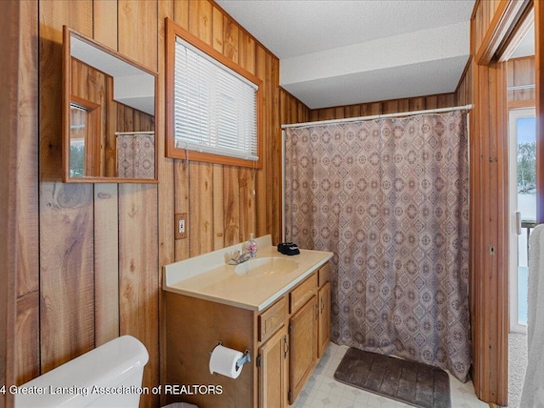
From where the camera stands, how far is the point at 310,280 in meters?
1.82

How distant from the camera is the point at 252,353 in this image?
1.23 metres

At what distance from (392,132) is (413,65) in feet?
1.64

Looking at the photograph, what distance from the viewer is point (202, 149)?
1.66m

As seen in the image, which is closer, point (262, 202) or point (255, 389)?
point (255, 389)

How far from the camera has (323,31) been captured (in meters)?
2.01

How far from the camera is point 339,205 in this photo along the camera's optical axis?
232 centimetres

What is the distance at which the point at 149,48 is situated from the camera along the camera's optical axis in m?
1.38

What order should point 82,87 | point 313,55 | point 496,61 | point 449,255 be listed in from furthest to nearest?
point 313,55, point 449,255, point 496,61, point 82,87

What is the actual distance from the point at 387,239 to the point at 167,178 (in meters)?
1.71

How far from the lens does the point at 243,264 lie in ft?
6.17

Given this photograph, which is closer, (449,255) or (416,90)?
(449,255)

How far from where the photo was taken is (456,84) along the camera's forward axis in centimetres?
231

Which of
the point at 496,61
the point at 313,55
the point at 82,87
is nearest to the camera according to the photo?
the point at 82,87

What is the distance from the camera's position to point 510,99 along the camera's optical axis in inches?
88.2

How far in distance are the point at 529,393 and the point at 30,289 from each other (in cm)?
154

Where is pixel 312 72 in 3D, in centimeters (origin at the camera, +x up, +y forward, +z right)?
(114, 232, 36)

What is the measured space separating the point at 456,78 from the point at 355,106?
3.14 feet

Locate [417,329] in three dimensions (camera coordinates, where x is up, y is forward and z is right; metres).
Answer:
(-0.99, 2.08, 1.16)

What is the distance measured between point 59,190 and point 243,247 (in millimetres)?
1190

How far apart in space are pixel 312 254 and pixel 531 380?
5.05 feet

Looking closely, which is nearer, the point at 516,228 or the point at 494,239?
the point at 494,239

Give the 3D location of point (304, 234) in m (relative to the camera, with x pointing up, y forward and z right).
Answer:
(-0.28, 2.50, 0.31)
